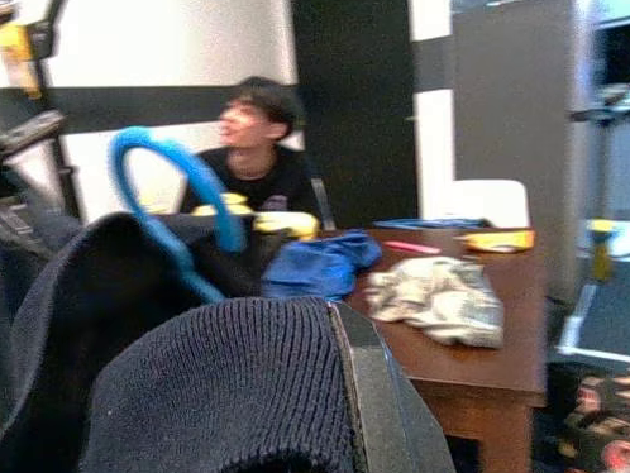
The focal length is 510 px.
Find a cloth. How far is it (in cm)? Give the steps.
Location: (442, 295)
Endpoints: (367, 293), (501, 305)
Apparent span = √((501 − 367)² + (305 − 293)²) = 135 px
Actual span ≈ 19.3 cm
Depth = focal length × actual span ÷ apparent span = 510 × 19.3 ÷ 135 = 72.9 cm
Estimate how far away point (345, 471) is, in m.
0.06
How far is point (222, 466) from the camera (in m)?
0.07
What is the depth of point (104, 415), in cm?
10.3
